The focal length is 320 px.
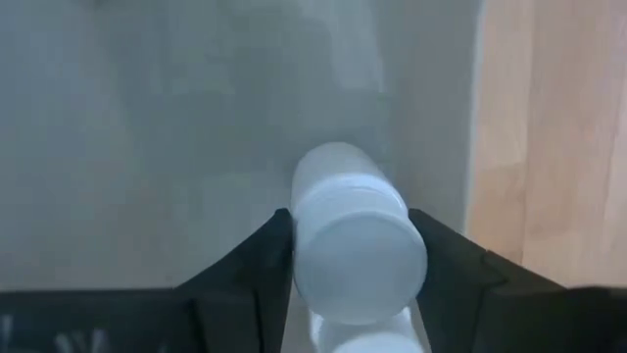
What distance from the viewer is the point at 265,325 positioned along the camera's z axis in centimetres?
6.9

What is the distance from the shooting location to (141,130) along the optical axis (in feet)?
0.502

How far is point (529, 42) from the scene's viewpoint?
15.7cm

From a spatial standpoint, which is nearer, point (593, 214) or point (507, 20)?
point (507, 20)

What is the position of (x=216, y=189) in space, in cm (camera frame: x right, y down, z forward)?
(-5.1, 0.7, 16.6)

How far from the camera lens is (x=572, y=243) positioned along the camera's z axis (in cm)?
19.9

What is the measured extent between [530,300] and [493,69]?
0.483 feet

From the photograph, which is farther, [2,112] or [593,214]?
[593,214]

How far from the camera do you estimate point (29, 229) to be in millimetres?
164

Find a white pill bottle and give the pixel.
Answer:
[350,230]

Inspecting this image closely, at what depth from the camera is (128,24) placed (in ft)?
0.453

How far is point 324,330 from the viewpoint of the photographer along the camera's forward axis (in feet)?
0.360

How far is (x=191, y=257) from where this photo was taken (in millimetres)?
176

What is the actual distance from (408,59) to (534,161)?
9.6 centimetres

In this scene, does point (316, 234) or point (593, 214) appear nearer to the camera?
point (316, 234)

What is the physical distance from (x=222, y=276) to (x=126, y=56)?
0.420ft

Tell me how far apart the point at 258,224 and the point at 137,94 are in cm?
8.7

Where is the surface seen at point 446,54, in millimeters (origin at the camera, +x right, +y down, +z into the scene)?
(65, -60, 155)
